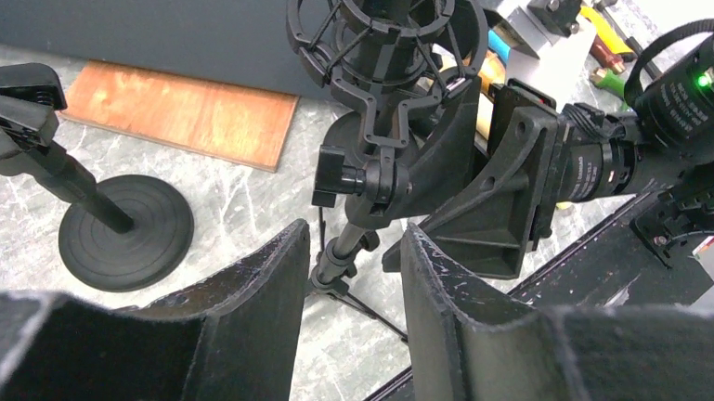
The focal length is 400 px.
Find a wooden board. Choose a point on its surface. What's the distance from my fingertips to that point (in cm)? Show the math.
Where the fingertips would meet: at (355, 227), depth ~ 14.9 cm
Wooden board: at (188, 113), depth ~ 41.9 cm
Ahead = object depth - fingertip depth = 41.9 - 14.9 = 27.0 cm
Right of the fingertips ~ -18.6 cm
Down from the fingertips ~ -8.8 cm
Total distance = sqrt(ahead**2 + right**2 + down**2) = sqrt(27.0**2 + (-18.6)**2 + (-8.8)**2) = 33.9 cm
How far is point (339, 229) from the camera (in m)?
0.415
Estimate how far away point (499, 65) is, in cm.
51.2
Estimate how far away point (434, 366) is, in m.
0.069
